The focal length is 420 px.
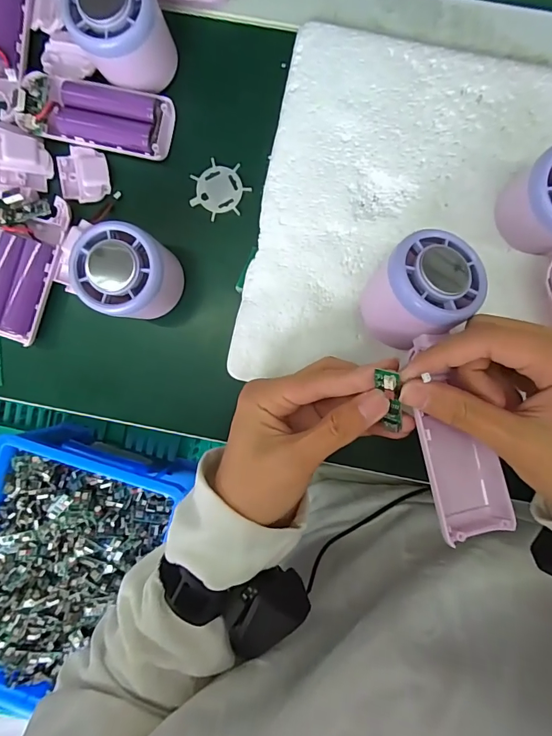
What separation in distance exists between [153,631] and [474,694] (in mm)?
187

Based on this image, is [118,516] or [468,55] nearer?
[468,55]

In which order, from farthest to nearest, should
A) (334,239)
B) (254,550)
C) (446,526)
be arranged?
(334,239) → (254,550) → (446,526)

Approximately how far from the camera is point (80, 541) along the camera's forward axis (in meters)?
0.573

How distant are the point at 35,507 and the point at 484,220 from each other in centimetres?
60.8

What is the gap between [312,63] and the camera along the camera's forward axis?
27.5cm

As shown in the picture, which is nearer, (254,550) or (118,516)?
(254,550)

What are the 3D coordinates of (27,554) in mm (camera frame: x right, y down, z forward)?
(-323, 242, 577)

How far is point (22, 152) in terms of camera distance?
0.948ft

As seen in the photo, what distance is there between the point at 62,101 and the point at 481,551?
0.442 meters

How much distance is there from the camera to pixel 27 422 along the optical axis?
695mm

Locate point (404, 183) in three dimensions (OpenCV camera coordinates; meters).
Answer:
(0.089, -0.127, 0.279)

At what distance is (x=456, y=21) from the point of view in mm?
278

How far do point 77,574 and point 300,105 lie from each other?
0.607 m

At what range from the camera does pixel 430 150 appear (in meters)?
0.274

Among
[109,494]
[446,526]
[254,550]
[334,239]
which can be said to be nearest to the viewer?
[446,526]

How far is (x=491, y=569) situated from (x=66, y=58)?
48.5 centimetres

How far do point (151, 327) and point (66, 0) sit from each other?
0.672 feet

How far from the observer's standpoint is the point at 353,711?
20.2 centimetres

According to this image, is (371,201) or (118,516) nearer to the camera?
(371,201)

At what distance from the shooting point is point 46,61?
11.69 inches

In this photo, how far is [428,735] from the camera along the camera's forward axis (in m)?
0.187

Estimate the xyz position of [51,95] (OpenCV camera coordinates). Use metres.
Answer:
(-0.152, -0.186, 0.288)
